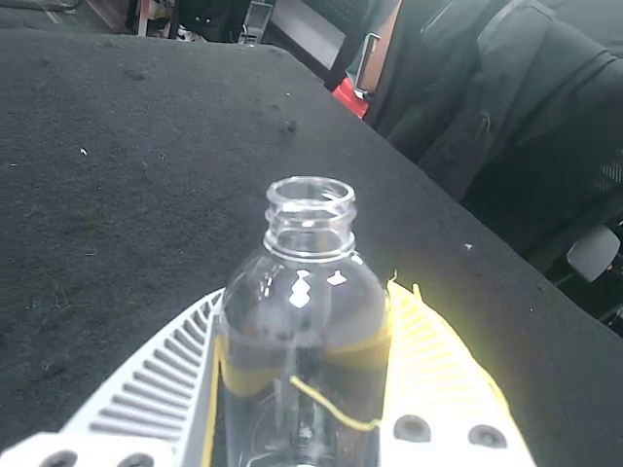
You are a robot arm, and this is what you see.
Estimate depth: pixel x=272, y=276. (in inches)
4.2in, roughly.

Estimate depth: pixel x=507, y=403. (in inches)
11.2in, roughly.

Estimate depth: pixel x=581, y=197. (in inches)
22.1in, roughly.

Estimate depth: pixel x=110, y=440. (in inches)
2.9in, roughly.

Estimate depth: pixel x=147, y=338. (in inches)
8.6in, roughly.

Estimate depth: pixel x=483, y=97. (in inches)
21.6in, roughly.

